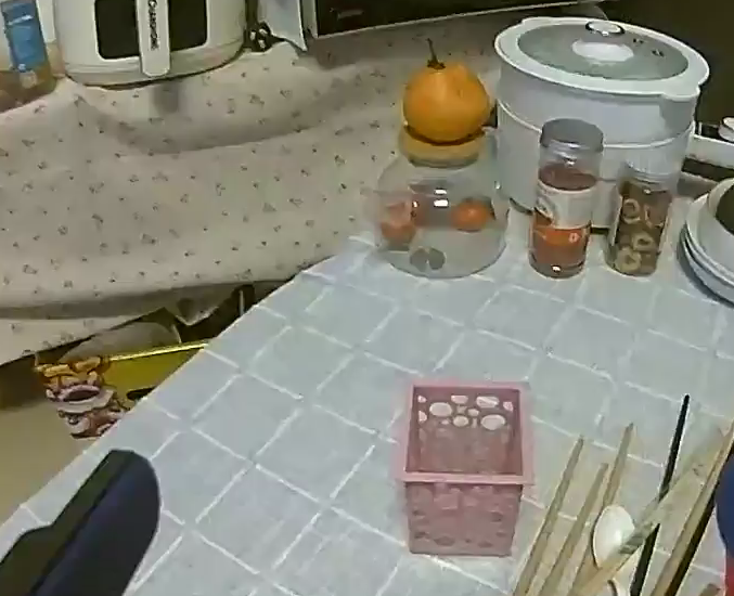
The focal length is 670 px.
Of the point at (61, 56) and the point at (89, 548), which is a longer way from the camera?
The point at (61, 56)
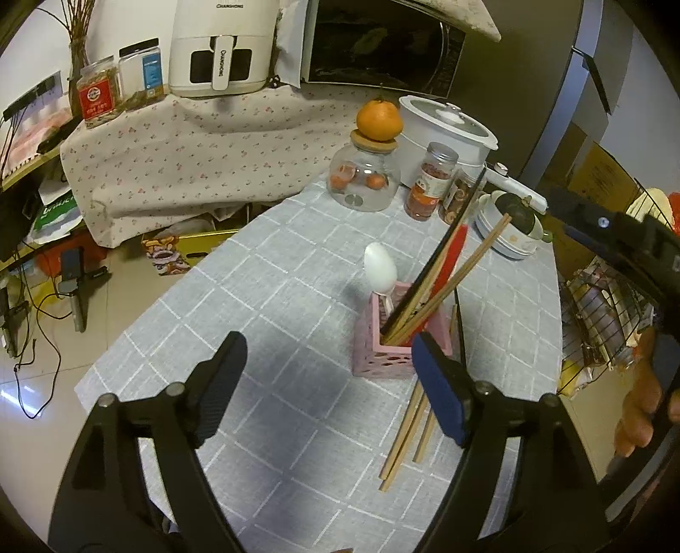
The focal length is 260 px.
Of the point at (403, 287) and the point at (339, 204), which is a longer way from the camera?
The point at (339, 204)
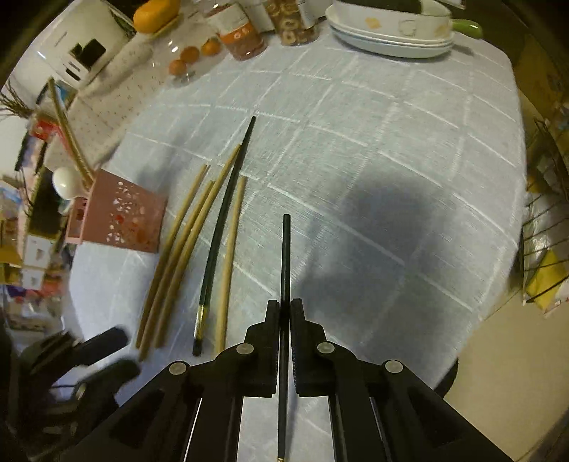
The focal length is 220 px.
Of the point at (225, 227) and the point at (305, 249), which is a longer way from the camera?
The point at (225, 227)
